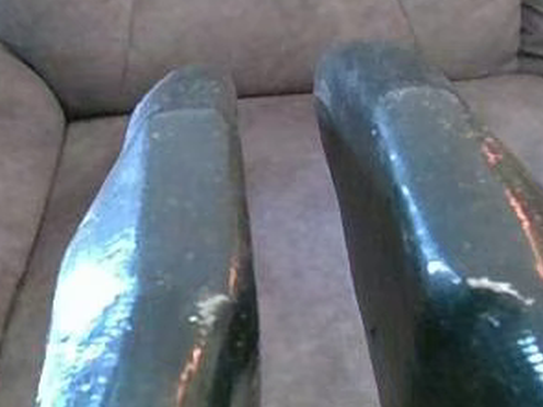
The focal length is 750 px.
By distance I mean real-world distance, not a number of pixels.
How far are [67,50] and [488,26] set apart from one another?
39.4 cm

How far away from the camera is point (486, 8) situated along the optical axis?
2.293ft

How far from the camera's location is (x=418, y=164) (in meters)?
0.067

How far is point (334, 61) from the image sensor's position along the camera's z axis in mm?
91

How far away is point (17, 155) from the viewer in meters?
0.566

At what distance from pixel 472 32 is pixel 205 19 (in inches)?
9.93

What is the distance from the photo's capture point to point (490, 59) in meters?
0.716

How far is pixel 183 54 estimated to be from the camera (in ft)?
2.152

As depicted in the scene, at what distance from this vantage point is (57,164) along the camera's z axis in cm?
62.4

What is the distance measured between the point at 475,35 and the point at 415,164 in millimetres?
678

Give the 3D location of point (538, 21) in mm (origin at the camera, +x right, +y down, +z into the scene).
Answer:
(257, -176, 721)

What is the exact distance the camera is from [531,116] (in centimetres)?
65.9

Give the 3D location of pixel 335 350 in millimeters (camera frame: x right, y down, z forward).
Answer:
(36, 82, 439)

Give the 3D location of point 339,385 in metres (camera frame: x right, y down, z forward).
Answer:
(0.036, 0.098, 0.422)

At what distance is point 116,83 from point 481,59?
1.130 feet

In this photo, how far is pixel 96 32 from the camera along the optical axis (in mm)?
640
